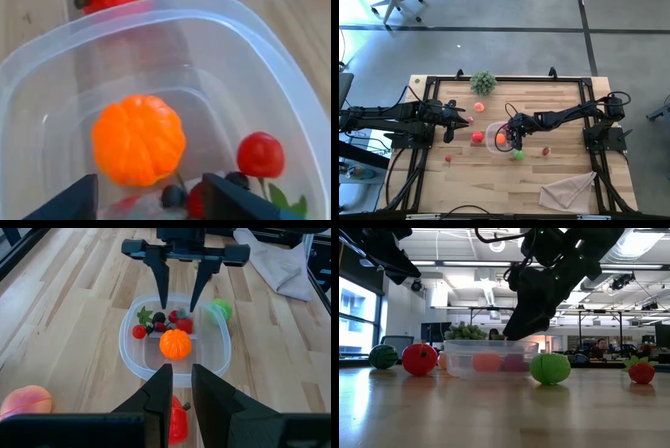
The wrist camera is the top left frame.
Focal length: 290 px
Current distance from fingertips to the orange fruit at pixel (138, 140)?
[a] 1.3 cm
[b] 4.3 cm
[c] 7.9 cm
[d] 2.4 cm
[b]

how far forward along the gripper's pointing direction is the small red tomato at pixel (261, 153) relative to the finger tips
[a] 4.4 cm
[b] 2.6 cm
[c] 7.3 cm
[a]

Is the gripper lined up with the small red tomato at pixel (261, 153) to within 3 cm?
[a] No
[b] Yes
[a]

